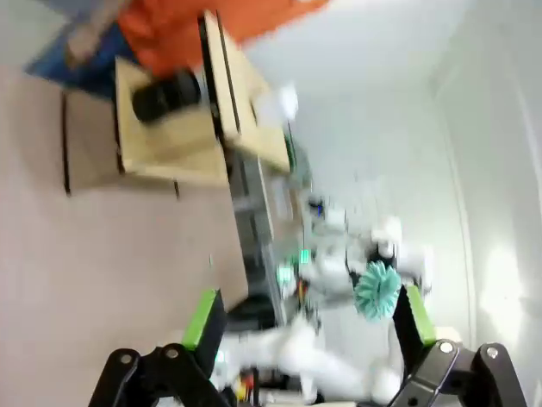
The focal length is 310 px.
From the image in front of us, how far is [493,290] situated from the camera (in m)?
2.454

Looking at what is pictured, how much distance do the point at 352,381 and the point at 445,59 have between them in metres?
2.955

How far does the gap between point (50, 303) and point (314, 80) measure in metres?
3.135

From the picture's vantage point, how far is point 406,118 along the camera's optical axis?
130.36 inches

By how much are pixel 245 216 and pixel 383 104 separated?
6.761 feet

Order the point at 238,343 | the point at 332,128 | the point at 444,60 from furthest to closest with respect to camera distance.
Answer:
the point at 332,128
the point at 444,60
the point at 238,343

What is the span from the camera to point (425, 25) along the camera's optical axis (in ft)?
6.615

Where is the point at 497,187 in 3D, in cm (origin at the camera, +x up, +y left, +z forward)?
(14.0, -192.1, 216.3)

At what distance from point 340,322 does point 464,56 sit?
10.395ft

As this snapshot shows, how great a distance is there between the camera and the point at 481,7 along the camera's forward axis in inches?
60.06

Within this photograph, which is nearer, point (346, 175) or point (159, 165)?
point (159, 165)

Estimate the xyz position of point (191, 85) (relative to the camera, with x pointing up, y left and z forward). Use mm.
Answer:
(197, 133, 488)

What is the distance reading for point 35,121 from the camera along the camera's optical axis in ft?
1.429

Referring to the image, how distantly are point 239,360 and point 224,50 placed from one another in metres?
0.961

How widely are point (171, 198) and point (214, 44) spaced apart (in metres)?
0.525

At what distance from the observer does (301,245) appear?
121.40 inches

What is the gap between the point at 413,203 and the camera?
3352 millimetres

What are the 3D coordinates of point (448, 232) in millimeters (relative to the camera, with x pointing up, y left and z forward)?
(-328, -2045, 3197)

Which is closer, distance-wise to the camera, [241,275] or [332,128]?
[241,275]

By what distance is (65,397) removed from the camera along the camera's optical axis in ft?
1.201

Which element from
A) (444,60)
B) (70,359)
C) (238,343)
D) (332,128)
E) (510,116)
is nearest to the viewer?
(70,359)

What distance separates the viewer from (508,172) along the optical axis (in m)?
1.914
